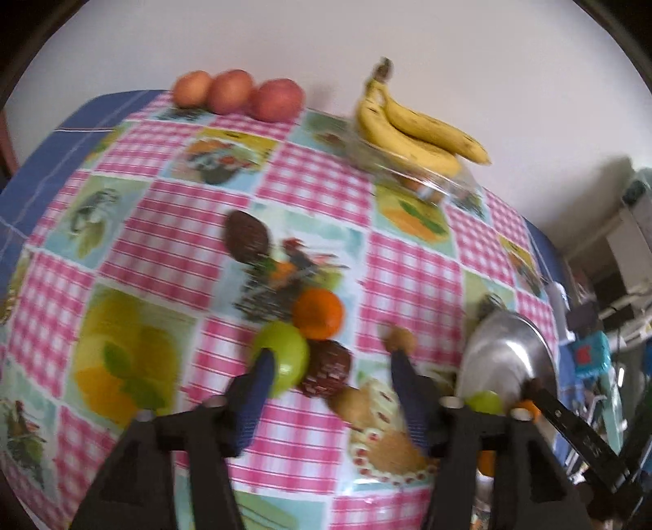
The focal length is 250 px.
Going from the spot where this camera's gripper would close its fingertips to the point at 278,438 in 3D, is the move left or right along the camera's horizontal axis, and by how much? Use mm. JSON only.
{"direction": "left", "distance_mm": 37}

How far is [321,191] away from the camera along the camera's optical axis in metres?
0.257

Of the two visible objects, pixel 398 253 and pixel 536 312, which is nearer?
pixel 398 253

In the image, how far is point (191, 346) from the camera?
0.537 feet

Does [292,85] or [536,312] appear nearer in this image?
[292,85]

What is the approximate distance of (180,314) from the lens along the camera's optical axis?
0.170 metres

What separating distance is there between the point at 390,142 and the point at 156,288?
27.8 cm

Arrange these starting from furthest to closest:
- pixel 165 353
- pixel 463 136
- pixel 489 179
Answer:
1. pixel 489 179
2. pixel 463 136
3. pixel 165 353

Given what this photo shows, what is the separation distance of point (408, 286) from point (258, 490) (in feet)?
0.735

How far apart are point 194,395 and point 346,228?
0.203m

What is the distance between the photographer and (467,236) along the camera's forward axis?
30.7 cm

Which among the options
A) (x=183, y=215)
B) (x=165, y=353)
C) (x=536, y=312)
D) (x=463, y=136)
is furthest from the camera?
(x=536, y=312)

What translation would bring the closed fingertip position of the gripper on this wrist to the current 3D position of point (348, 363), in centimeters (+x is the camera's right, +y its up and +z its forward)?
(1.3, -1.9, 3.9)

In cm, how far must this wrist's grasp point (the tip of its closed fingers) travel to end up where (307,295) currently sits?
5.8

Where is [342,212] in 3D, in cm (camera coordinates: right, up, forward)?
(1.3, 7.7, 25.1)

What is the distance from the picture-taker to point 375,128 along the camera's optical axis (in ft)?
0.779

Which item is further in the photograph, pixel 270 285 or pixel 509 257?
pixel 509 257

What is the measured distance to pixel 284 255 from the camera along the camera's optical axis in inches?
8.53

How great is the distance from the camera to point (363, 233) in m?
0.247

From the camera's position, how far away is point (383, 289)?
0.755 ft

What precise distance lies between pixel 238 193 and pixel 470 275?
279mm

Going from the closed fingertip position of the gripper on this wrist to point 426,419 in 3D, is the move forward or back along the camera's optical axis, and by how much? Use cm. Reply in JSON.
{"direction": "back", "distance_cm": 6.0}

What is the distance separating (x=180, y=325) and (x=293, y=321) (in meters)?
0.090

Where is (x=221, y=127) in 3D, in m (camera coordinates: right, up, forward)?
(-0.150, 0.221, 0.273)

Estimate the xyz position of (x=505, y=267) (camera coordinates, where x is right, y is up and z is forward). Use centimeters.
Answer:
(26.2, 2.9, 30.6)

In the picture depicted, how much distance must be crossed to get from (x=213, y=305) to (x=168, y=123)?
0.302m

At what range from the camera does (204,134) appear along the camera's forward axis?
10.07 inches
